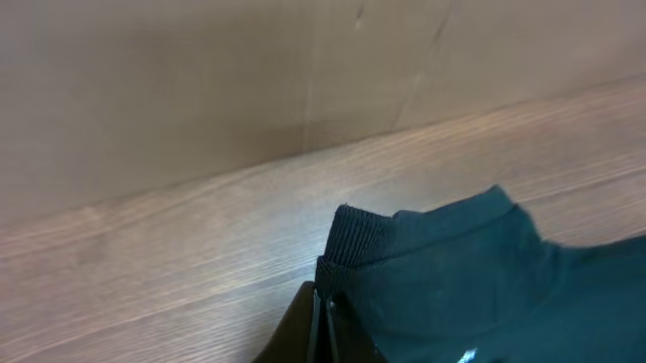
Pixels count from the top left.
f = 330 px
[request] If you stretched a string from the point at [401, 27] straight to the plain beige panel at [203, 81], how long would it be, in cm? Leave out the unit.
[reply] 19
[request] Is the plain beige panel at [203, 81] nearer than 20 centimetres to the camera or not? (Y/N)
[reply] N
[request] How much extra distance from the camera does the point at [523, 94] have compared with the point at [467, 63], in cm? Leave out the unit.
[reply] 13
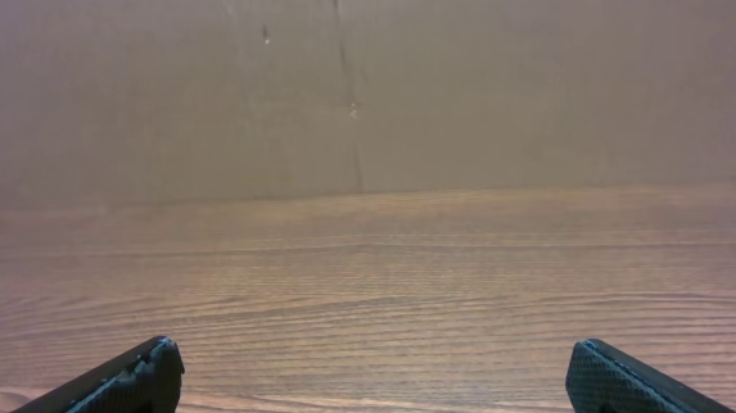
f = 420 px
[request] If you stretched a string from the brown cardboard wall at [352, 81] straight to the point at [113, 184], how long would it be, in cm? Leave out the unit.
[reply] 44
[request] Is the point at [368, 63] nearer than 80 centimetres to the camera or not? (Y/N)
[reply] Y
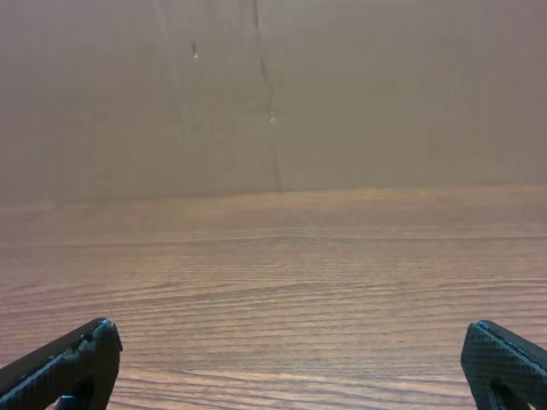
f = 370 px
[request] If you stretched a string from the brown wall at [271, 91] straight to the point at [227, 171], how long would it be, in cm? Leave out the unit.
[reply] 16
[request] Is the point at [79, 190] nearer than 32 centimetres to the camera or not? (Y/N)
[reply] N
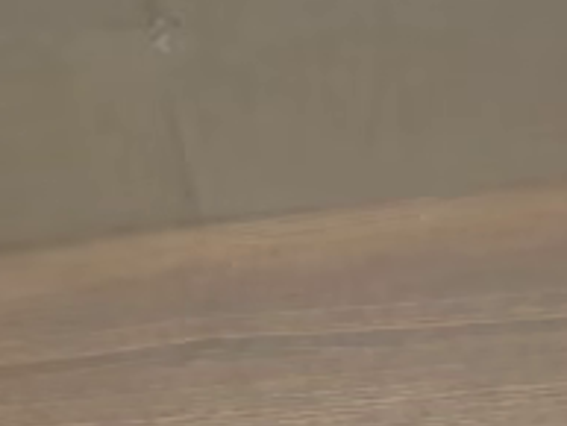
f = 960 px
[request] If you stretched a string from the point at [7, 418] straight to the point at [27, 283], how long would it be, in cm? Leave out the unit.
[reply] 15
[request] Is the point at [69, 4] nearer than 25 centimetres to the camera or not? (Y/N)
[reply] N
